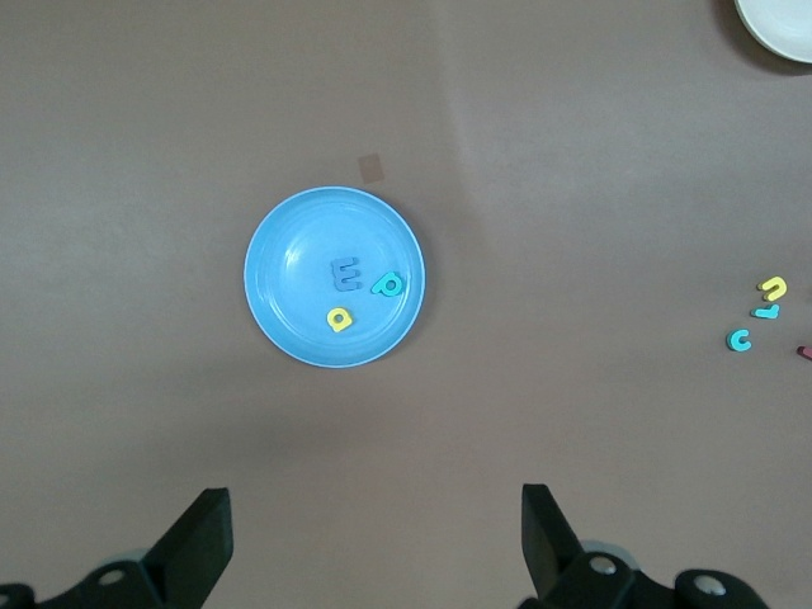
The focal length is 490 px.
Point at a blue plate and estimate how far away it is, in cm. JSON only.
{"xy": [298, 254], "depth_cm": 55.4}
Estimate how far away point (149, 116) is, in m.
0.54
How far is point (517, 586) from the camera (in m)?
0.60
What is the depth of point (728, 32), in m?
0.53
